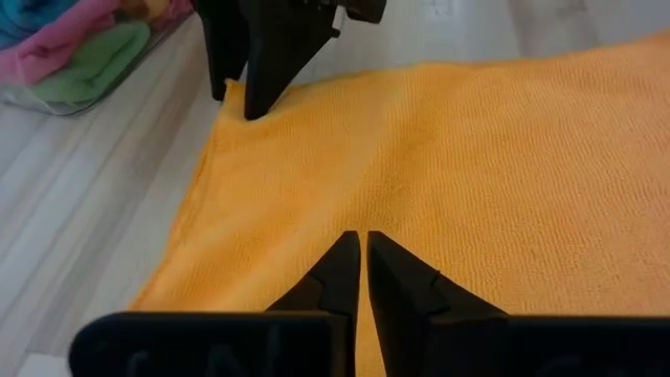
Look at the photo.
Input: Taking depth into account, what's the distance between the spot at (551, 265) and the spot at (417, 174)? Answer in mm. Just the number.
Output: 73
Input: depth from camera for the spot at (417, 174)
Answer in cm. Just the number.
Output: 17.9
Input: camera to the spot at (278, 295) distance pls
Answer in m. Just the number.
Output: 0.148
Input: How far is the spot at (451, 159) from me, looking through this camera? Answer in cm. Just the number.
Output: 18.1
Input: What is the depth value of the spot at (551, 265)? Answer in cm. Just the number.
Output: 14.2
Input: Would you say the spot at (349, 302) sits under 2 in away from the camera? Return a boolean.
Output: false
